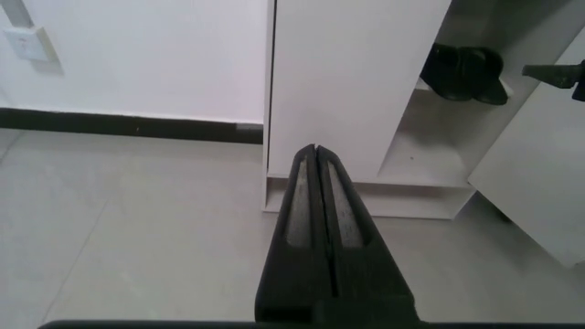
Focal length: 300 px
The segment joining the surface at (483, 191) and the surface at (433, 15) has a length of 45.3 centimeters.
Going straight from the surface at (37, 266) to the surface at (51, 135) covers 45.3 centimeters.
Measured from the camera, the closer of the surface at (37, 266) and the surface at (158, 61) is the surface at (37, 266).
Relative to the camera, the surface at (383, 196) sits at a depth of 86.8 centimeters.
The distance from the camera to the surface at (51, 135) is 91.7 centimeters.
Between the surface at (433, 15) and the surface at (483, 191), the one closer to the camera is the surface at (433, 15).
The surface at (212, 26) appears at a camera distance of 74.6 centimeters.
